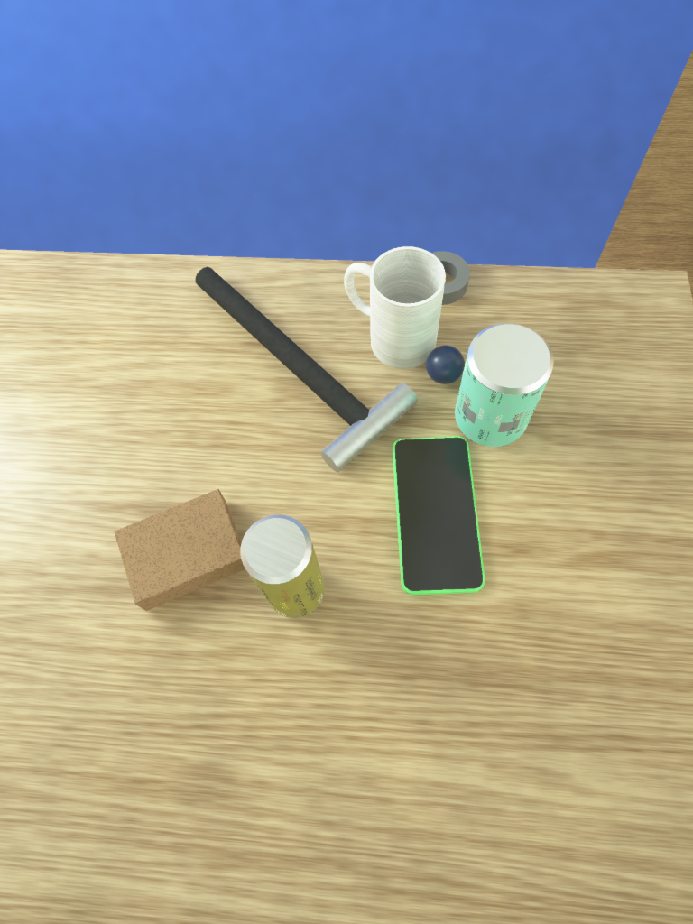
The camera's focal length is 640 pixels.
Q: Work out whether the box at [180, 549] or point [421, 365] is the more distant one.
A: point [421, 365]
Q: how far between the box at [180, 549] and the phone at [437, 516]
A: about 239 millimetres
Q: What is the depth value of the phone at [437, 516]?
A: about 606 millimetres
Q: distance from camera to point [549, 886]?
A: about 488 millimetres
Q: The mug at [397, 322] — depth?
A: about 614 millimetres
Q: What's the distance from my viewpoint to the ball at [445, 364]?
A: about 642 millimetres
